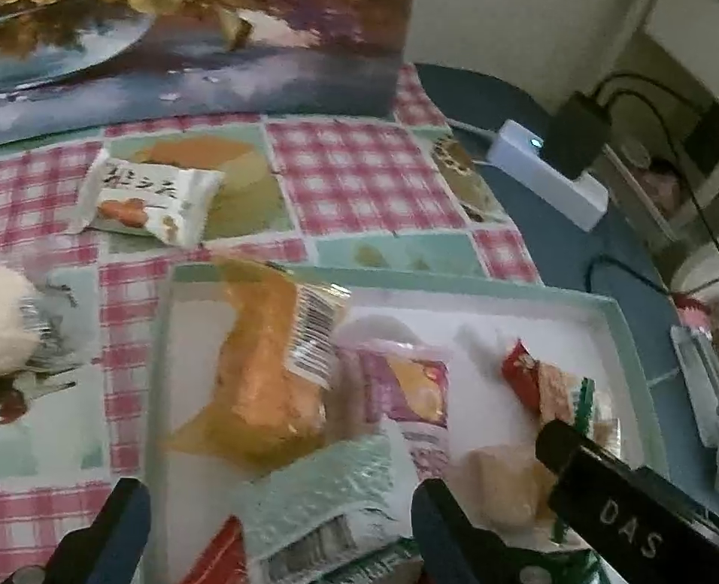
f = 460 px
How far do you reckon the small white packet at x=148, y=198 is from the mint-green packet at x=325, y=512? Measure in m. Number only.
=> 0.203
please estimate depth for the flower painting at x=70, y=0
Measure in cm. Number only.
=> 22.7
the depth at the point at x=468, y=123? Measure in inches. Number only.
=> 16.6
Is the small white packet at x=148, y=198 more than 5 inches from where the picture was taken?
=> yes
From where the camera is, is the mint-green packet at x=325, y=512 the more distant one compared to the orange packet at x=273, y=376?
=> no
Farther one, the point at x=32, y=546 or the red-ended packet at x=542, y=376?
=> red-ended packet at x=542, y=376
